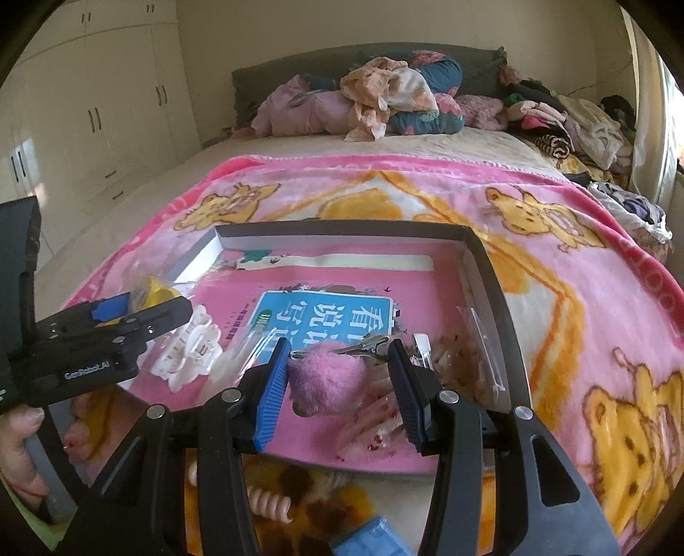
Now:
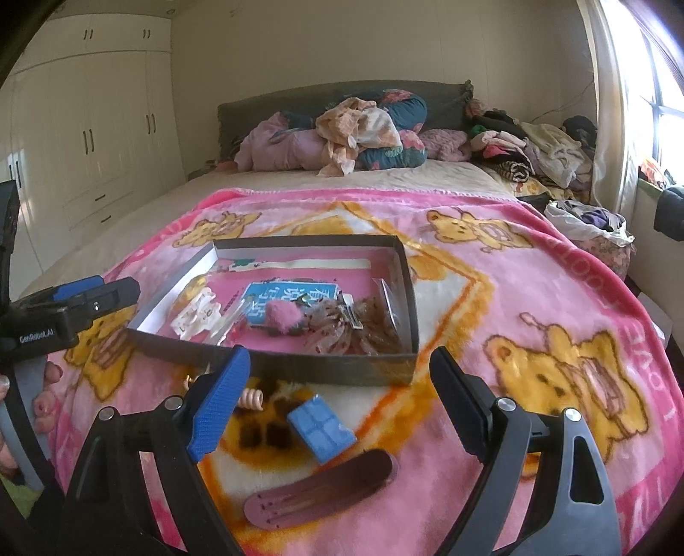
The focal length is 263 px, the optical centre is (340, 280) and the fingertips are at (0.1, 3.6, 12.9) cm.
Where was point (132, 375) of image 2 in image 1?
[115, 428]
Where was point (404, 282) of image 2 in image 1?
[490, 302]
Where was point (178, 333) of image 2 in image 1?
[164, 379]
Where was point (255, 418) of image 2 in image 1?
[282, 527]
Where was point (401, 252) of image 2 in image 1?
[479, 252]
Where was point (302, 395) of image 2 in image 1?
[349, 497]
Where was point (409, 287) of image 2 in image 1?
[503, 313]
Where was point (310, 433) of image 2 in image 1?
out of view
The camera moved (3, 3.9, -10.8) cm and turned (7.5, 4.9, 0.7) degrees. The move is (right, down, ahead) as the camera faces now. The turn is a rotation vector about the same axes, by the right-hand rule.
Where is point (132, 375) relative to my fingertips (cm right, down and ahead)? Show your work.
In image 1: (115, 428)
Lens distortion: too large to triangulate
Depth ≈ 20.8 cm
Right of the camera ≈ -23.1 cm
Down from the camera ≈ 10.6 cm
From the fingertips = (right, down, depth) - fingertips = (-23.1, 10.6, 20.8) - (0.1, 3.6, 12.9) = (-23.2, 7.0, 7.9) cm
Between the fingers? no
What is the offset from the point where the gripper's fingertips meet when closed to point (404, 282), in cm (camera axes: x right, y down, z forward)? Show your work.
In image 1: (490, 302)
Lens distortion: too large to triangulate
Depth ≈ 28.7 cm
Right of the camera ≈ 7.2 cm
Down from the camera ≈ 0.3 cm
From the fingertips = (right, down, depth) - fingertips = (7.2, 0.3, 28.7) - (0.1, 3.6, 12.9) = (7.1, -3.3, 15.8) cm
Between the fingers? no
